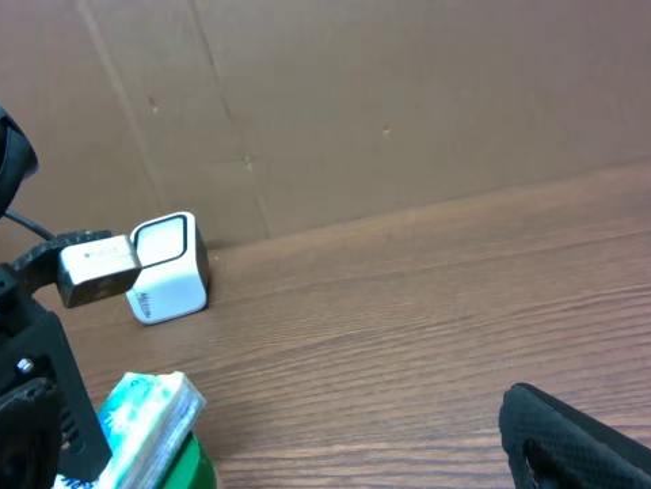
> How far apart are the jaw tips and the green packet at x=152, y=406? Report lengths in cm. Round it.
Around 17 centimeters
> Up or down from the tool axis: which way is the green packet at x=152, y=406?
Down
